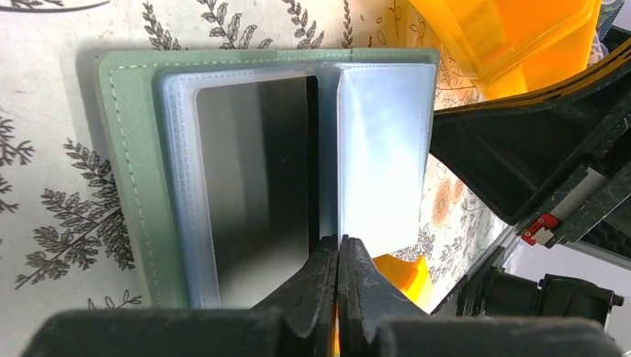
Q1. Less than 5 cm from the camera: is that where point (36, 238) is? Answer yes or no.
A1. No

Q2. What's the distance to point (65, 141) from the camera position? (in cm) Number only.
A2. 9.3

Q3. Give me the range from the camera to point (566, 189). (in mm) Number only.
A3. 173

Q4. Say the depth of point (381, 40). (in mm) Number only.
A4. 195

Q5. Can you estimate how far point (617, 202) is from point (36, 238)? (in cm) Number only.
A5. 20.5

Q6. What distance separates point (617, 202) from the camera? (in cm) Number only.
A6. 16.0

